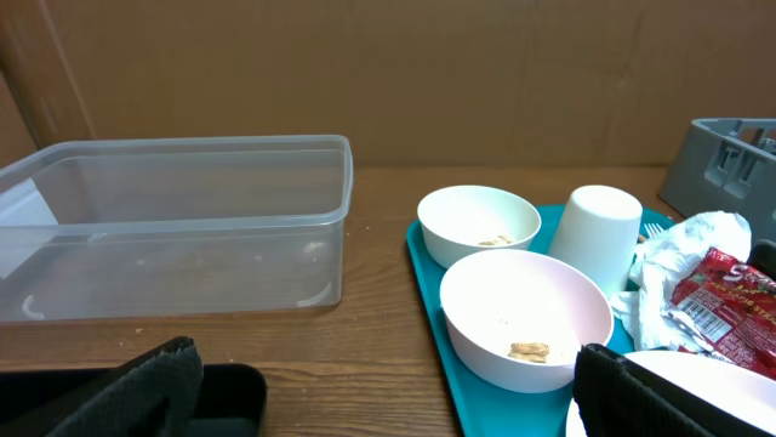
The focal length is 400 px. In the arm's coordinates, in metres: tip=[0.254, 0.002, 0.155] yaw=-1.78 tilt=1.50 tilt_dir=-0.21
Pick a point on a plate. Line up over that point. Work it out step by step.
Plate: pixel (728, 369)
Going straight down, the gripper lands: below the picture
Gap right in the picture ~ 0.222 m
Gap up in the picture ~ 0.105 m
Picture right, in the arm's axes = (cos(yaw), sin(yaw)) = (cos(-1.78), sin(-1.78)) = (-0.208, -0.978)
Picture up, in the arm's axes = (-sin(yaw), cos(yaw)) = (0.978, -0.208)
Move = gap right * picture right + gap up * picture up = 0.222 * (-0.208, -0.978) + 0.105 * (0.978, -0.208) = (0.057, -0.239) m
Goal = tip + move = (0.254, 0.002) + (0.057, -0.239) = (0.311, -0.237) m
Length of the move = sqrt(0.057**2 + (-0.239)**2) = 0.246 m
Lined up to begin with (within 0.02 m)? 0.246 >= 0.02, so no
